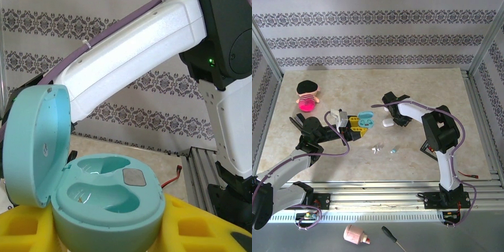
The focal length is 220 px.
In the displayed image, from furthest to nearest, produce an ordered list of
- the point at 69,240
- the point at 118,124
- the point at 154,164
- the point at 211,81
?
the point at 118,124, the point at 154,164, the point at 211,81, the point at 69,240

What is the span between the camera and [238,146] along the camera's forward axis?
367 millimetres

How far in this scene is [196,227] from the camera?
0.07 meters

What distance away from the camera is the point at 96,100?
0.24 m

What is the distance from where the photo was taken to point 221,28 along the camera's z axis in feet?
0.79

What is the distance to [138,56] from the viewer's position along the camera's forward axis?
0.783 ft

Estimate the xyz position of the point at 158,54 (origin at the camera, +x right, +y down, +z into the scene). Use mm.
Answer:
(35, -78, 246)

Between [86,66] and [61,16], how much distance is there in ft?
1.86

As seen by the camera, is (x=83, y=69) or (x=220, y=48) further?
(x=220, y=48)

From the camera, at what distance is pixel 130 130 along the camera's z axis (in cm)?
79.5

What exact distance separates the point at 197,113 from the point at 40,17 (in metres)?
0.60

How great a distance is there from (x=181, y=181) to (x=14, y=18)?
0.73m

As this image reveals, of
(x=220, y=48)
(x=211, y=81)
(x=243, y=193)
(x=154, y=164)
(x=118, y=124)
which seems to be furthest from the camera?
(x=118, y=124)

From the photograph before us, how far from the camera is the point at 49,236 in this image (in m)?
0.06

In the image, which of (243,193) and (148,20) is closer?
(148,20)

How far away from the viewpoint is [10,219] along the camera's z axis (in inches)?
2.54

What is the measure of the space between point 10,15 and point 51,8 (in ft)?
0.50

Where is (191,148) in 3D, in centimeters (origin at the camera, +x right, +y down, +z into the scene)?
(22.2, 7.6, 77.8)

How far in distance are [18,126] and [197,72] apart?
312 mm

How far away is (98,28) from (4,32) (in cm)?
33.8

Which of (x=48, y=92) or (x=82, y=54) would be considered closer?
(x=48, y=92)

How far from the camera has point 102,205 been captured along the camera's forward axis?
0.258 feet

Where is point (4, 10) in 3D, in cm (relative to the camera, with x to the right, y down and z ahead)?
(-40.4, -38.5, 69.7)
